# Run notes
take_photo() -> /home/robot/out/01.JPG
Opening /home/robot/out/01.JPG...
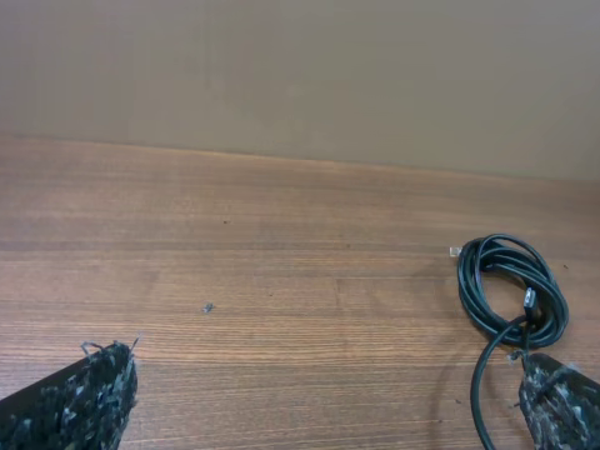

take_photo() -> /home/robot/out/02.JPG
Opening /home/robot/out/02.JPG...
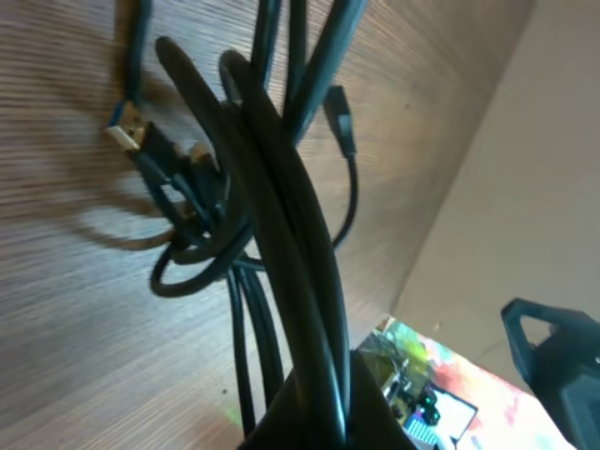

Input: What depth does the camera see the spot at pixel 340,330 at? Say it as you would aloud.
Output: seven centimetres
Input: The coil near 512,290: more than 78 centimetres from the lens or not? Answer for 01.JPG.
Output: no
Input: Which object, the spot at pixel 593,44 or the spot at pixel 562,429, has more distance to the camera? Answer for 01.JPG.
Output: the spot at pixel 593,44
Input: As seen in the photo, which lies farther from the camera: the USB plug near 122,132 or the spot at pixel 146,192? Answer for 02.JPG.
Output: the spot at pixel 146,192
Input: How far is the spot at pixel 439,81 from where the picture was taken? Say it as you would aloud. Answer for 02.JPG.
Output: forty-three centimetres
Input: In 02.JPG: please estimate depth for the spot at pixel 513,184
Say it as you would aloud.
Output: seventy-seven centimetres
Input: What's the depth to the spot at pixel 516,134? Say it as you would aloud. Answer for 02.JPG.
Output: seventy-five centimetres
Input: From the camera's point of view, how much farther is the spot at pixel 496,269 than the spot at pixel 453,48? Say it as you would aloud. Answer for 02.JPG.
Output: forty centimetres
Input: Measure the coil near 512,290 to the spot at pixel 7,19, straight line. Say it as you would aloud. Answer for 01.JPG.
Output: sixty-six centimetres
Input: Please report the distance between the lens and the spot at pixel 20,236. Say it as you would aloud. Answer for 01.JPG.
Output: forty-one centimetres
